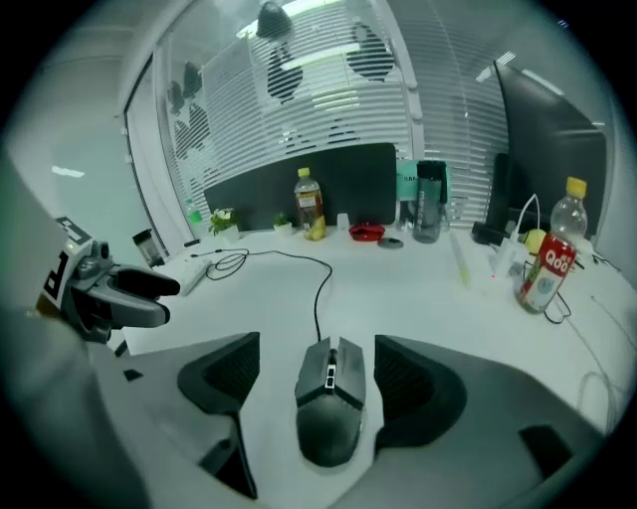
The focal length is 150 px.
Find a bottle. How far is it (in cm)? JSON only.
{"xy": [309, 191], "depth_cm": 36.5}
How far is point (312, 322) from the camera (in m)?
0.20
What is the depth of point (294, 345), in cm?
17.8
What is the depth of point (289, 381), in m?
0.14
